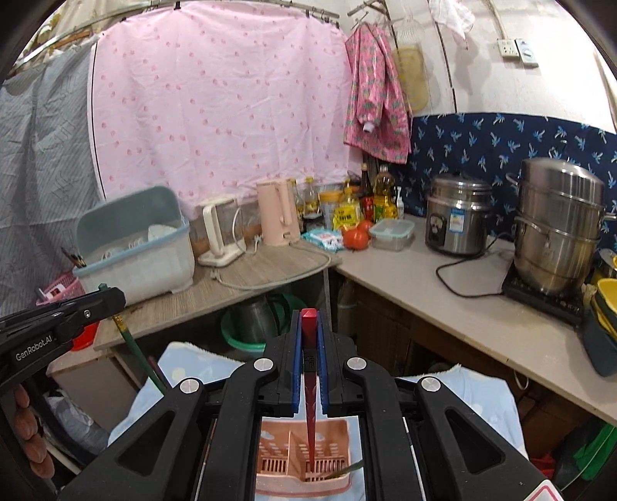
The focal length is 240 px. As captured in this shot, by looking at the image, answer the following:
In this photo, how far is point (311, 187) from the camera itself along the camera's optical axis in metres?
1.057

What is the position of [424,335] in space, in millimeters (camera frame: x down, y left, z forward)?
(223, -334, 617)

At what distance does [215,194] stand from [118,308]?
792 mm

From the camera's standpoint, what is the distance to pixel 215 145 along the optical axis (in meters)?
0.769

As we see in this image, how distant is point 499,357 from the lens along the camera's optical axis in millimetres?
334

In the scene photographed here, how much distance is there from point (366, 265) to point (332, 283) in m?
0.227

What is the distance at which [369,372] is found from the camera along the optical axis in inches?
2.70

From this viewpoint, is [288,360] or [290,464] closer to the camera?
[288,360]

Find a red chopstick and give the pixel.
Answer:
[311, 405]

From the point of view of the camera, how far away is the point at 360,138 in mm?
963

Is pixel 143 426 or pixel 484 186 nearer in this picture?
pixel 143 426

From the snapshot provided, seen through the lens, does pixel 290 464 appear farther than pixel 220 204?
No

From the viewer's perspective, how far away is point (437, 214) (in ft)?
2.286

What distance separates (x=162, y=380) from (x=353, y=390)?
23.5 cm

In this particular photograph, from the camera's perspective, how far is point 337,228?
0.958 meters

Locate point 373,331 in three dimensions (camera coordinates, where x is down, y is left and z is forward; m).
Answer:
(0.284, -0.250, 0.893)

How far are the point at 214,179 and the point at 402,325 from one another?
0.848 meters

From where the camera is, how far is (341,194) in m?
0.971
